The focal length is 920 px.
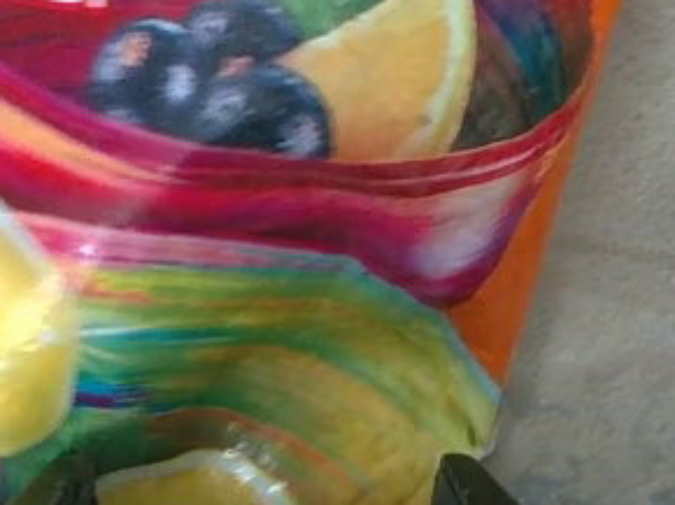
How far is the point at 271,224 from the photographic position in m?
0.087

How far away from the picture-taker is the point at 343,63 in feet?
0.278

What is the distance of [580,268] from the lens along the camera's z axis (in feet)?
0.340

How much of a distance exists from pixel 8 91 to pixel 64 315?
0.078 ft

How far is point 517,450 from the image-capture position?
0.107m

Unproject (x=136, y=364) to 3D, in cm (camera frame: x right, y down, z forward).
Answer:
(-2.0, 1.1, 9.0)

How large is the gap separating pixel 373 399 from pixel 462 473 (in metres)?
0.011

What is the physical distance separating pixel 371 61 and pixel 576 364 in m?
0.042

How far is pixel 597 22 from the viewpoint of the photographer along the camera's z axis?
90mm

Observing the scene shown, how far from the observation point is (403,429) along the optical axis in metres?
0.093

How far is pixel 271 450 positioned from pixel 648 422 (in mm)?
41

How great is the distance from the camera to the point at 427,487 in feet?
0.309

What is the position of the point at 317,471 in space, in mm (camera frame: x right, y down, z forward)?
(-2, 21, 92)

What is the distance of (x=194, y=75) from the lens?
0.086 metres

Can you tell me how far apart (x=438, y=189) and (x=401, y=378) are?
0.019m

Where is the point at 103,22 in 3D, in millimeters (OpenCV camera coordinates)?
(-23, -23, 88)

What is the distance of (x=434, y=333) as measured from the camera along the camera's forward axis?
0.305 ft
